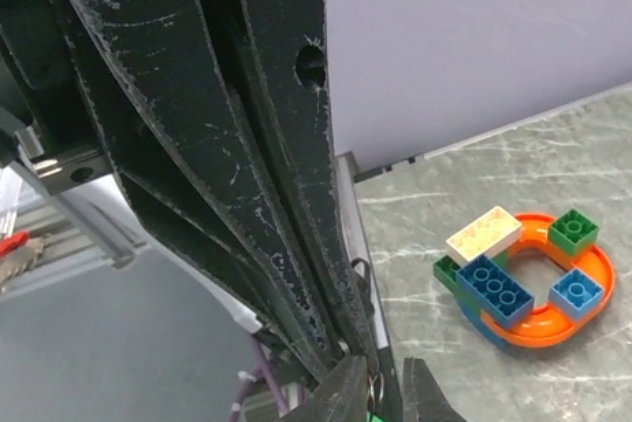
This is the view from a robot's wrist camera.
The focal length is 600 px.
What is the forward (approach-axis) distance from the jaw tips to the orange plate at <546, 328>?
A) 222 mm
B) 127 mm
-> A)
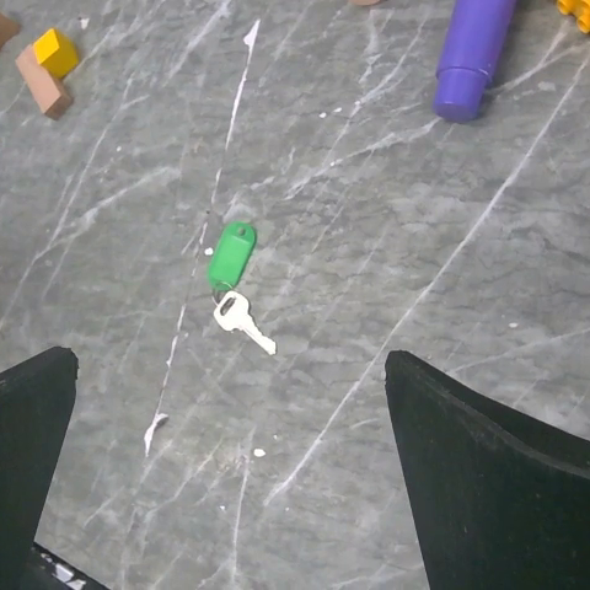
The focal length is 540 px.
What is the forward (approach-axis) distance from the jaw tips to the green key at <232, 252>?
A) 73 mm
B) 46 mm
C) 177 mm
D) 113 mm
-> C)
